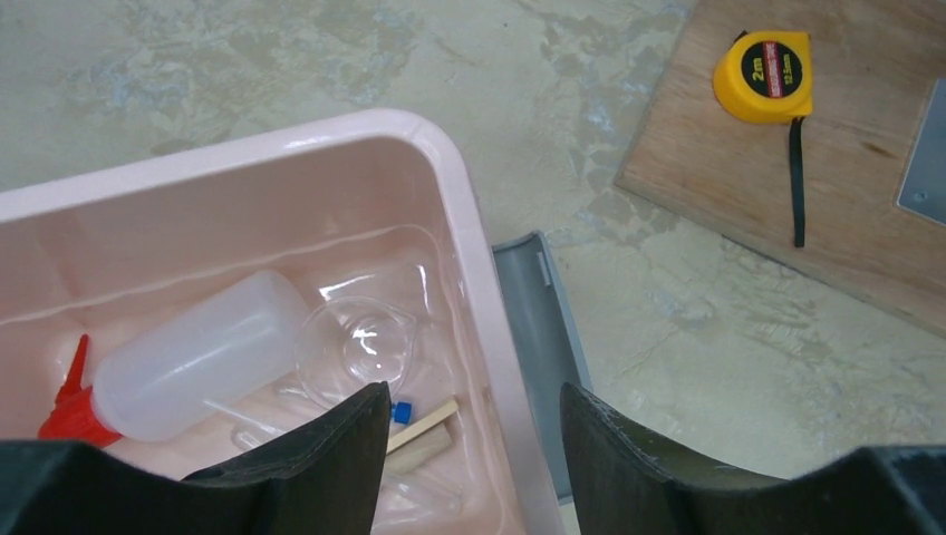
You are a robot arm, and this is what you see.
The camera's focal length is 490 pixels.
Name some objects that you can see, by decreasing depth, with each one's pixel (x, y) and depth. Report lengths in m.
wooden board: [878, 64], 0.328 m
clear plastic cup: [349, 343], 0.305 m
yellow tape measure: [764, 77], 0.303 m
wooden stick: [436, 440], 0.298 m
wooden stick: [450, 407], 0.294 m
white plastic bottle: [239, 340], 0.259 m

